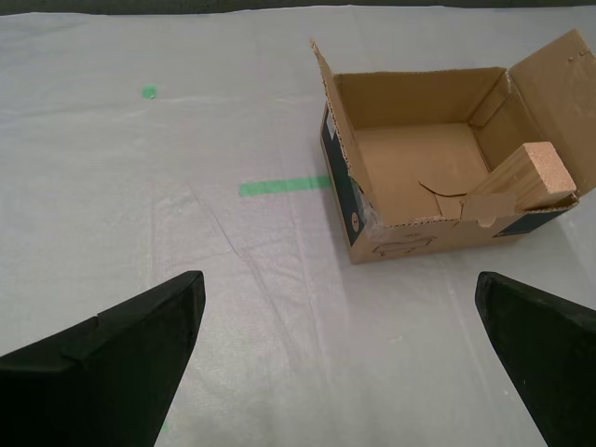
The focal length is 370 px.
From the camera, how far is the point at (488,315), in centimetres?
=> 10.0 cm
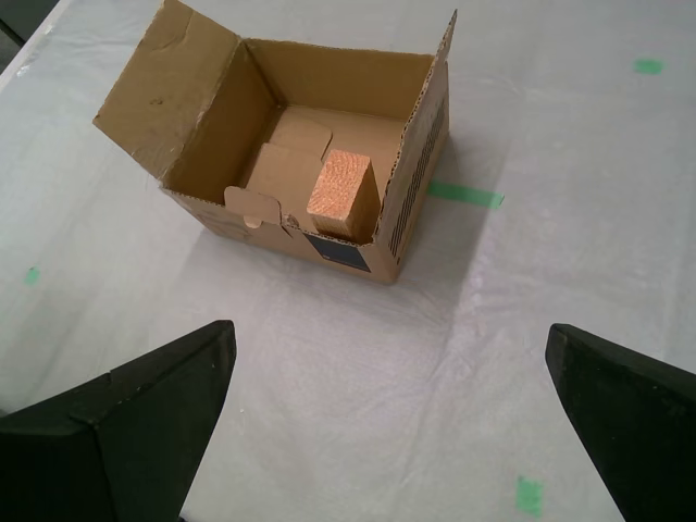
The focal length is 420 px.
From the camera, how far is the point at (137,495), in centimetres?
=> 6.8 cm
